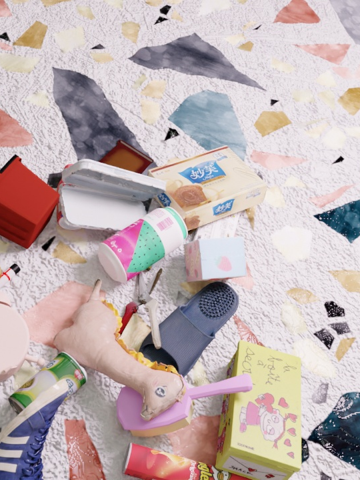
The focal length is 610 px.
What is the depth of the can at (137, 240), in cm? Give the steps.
Edge pixels: (103, 268), (183, 218)
Physical size across the line of sight ≈ 18.1 cm
Size in the image = sqrt((183 - 103)^2 + (268 - 218)^2) = 94 px
Depth = focal length * physical size / size in the image = 610 * 18.1 / 94 = 117.5 cm
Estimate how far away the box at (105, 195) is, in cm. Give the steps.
Edge pixels: (58, 186), (165, 190)
Physical size across the line of sight ≈ 20.7 cm
Size in the image = sqrt((165 - 58)^2 + (190 - 186)^2) = 107 px
Depth = focal length * physical size / size in the image = 610 * 20.7 / 107 = 118.0 cm
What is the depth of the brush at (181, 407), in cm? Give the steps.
Edge pixels: (116, 402), (252, 388)
Physical size across the line of sight ≈ 22.7 cm
Size in the image = sqrt((252 - 116)^2 + (402 - 388)^2) = 137 px
Depth = focal length * physical size / size in the image = 610 * 22.7 / 137 = 101.1 cm
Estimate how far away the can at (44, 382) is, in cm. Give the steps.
Edge pixels: (17, 414), (77, 362)
Physical size across the line of sight ≈ 13.2 cm
Size in the image = sqrt((77 - 17)^2 + (414 - 362)^2) = 79 px
Depth = focal length * physical size / size in the image = 610 * 13.2 / 79 = 101.9 cm
